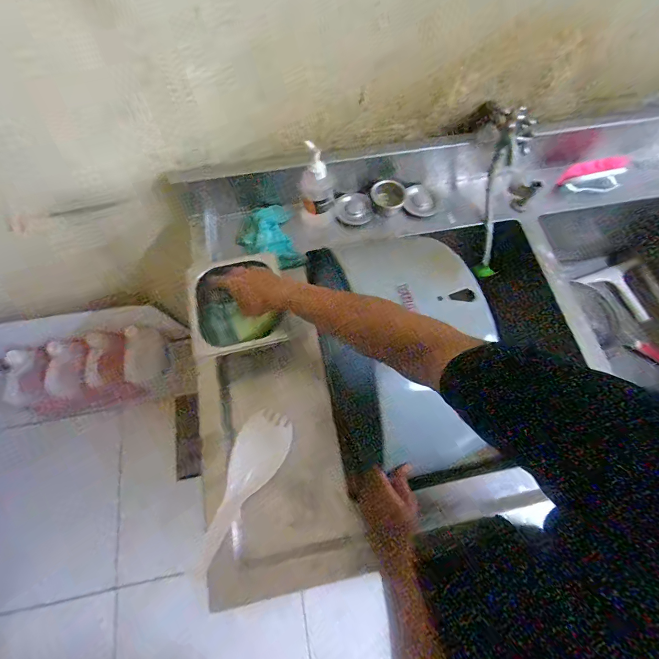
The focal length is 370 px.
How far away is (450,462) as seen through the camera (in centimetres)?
55.0

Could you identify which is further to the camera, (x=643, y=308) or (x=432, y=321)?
(x=643, y=308)

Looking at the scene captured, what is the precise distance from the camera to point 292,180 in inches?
31.07

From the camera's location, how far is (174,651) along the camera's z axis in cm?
126.3

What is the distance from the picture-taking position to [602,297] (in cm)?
104.6

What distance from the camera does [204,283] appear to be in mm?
630

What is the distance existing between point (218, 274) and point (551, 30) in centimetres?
77.6

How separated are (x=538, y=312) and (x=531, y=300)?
0.03 meters

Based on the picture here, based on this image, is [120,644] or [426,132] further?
[120,644]

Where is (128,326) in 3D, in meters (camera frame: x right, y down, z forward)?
(-0.695, -0.012, 1.315)

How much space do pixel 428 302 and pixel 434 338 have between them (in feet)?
0.80

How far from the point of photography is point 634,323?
1.00m

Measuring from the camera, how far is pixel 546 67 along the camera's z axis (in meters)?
0.75

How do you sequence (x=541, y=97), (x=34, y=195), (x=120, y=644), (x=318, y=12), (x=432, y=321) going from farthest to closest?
(x=120, y=644) > (x=34, y=195) > (x=541, y=97) > (x=318, y=12) > (x=432, y=321)

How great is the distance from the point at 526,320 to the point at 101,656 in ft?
5.03

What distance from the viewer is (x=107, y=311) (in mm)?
1282

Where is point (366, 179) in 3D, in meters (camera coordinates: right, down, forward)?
(0.082, -0.328, 0.801)

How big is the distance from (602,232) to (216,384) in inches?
43.43

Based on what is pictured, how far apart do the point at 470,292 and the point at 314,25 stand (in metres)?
0.53

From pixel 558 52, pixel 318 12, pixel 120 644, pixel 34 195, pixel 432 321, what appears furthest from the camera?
pixel 120 644

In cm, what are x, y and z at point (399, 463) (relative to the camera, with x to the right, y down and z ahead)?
(11.0, 20.7, 58.2)

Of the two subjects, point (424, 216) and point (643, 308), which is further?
point (643, 308)

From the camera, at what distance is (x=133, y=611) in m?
1.24
